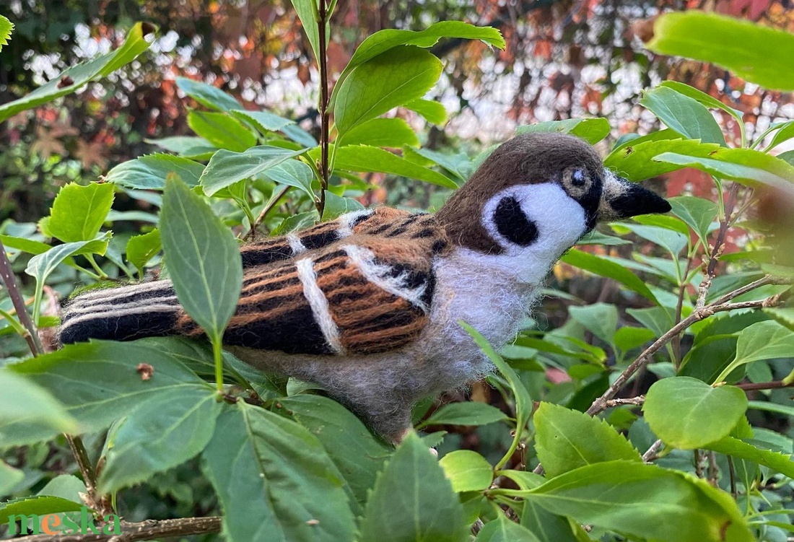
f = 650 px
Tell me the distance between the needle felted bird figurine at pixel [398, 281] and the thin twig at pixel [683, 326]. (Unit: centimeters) 7.1cm.
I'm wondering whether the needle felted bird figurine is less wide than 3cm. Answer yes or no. No.
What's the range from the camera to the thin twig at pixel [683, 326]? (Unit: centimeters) 15.3cm.
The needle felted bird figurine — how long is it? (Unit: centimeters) 13.1cm.
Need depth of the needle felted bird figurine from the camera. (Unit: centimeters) 13.3cm.
